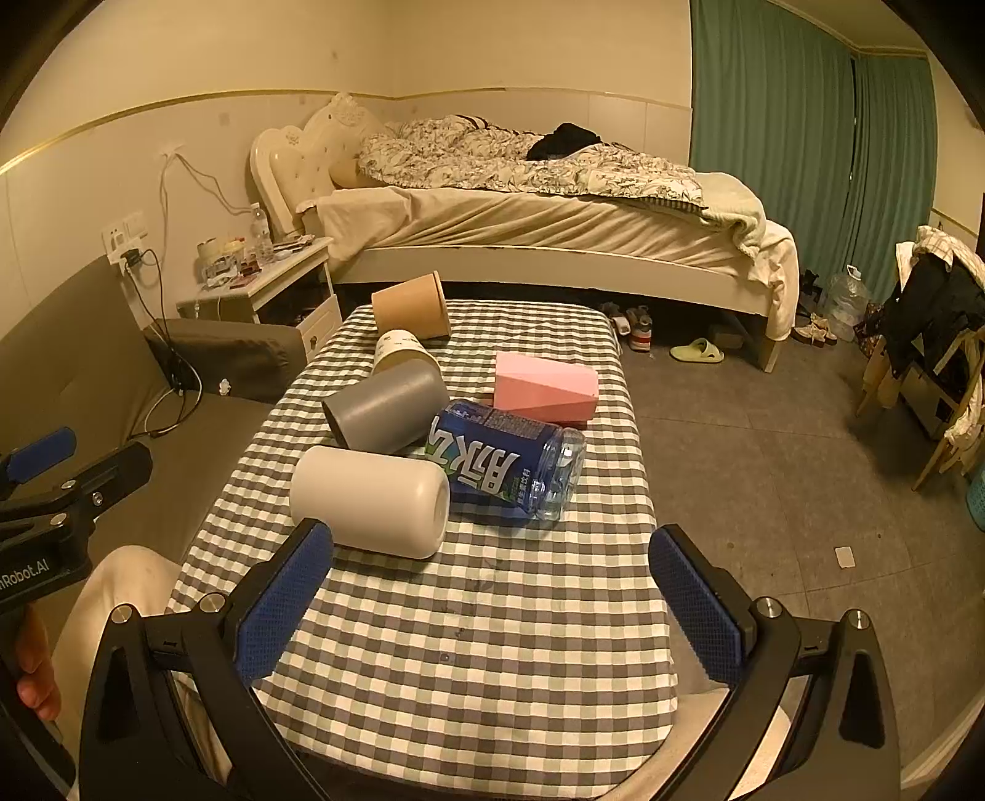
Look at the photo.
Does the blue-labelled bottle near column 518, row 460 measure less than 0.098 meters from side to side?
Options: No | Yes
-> Yes
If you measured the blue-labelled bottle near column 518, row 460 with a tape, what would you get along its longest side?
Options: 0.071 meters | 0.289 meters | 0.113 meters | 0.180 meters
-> 0.113 meters
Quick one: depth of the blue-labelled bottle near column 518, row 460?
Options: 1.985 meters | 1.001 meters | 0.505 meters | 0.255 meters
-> 0.255 meters
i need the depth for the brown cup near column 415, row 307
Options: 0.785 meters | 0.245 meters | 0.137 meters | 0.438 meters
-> 0.438 meters
